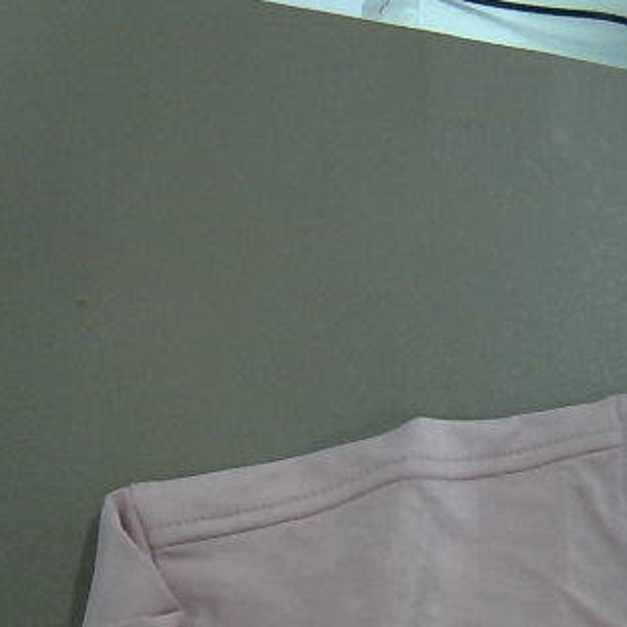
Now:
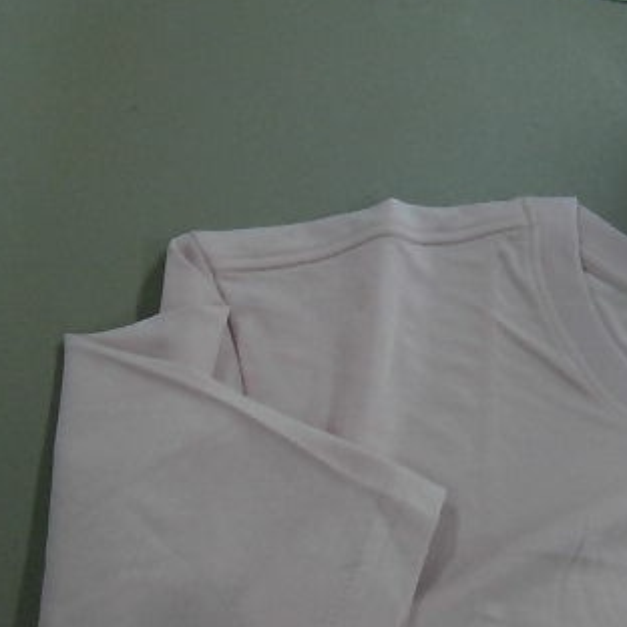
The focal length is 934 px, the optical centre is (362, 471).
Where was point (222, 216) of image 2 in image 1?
[178, 458]
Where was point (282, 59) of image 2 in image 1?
[286, 222]
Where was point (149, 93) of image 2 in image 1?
[100, 288]
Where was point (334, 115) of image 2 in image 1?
[351, 296]
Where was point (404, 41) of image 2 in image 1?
[461, 178]
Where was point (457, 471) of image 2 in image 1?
out of view
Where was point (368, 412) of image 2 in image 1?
out of view
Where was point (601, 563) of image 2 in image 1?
out of view
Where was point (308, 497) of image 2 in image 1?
out of view
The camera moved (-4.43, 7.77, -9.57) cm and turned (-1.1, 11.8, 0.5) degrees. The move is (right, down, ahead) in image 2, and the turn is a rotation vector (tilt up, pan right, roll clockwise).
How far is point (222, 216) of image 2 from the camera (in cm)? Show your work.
Same point in image 1: (178, 458)
Lens distortion: small
Corrected for the turn = (178, 458) rotated by (1.1, -11.8, -0.5) degrees = (-34, 441)
Disparity in x = -34 - 222 = -256 px
Pixels from centre = -34 - 362 = -396 px
Depth = (focal length * move right - pixels from centre * move ahead) / disparity = (934 * (-4.43) - (-396) * (-9.57)) / (-256) = (-4137.62 - 3789.72) / (-256) = -7927.34 / (-256) = 31.0 cm
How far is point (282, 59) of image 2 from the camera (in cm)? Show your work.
Same point in image 1: (286, 222)
Lens distortion: small
Corrected for the turn = (286, 222) rotated by (1.1, -11.8, -0.5) degrees = (83, 194)
Disparity in x = 83 - 282 = -199 px
Pixels from centre = 83 - 362 = -279 px
Depth = (focal length * move right - pixels from centre * move ahead) / disparity = (934 * (-4.43) - (-279) * (-9.57)) / (-199) = (-4137.62 - 2670.03) / (-199) = -6807.65 / (-199) = 34.2 cm
